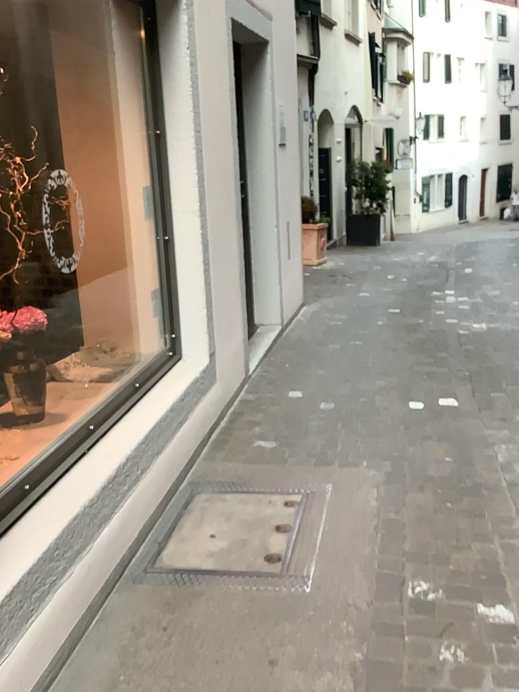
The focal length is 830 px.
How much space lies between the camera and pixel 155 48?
12.5ft

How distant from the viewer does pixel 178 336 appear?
13.3ft

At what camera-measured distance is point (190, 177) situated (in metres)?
3.94

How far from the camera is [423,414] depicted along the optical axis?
14.6ft

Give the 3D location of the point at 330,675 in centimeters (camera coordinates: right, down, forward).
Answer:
(20, 91, 227)

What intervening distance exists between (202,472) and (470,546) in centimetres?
130

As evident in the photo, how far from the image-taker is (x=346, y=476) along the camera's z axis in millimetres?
3640

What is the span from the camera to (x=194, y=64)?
387 centimetres

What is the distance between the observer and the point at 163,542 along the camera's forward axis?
3094 mm

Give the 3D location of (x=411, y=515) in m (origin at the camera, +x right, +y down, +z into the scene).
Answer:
(0.60, 0.66, 3.23)

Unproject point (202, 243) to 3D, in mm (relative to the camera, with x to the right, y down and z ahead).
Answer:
(-276, -495, 4045)

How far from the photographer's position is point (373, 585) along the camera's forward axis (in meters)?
2.72

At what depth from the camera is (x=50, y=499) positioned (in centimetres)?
253

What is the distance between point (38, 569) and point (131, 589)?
0.57 m
